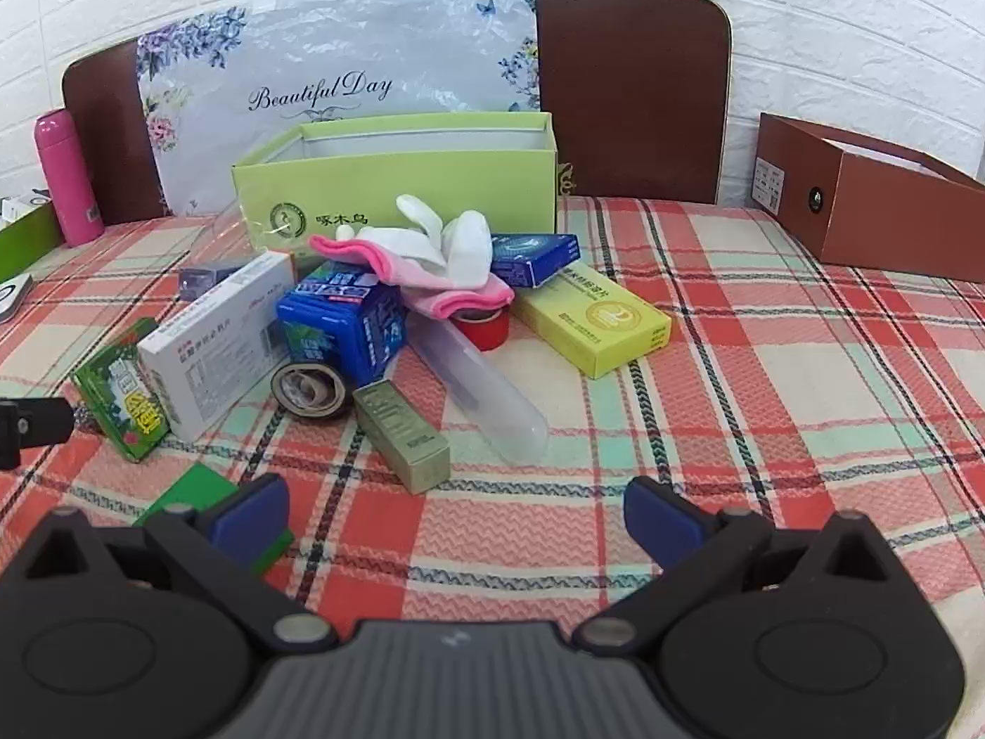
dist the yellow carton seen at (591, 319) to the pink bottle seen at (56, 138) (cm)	68.9
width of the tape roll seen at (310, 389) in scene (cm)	3.0
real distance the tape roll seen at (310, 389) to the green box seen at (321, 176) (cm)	20.7
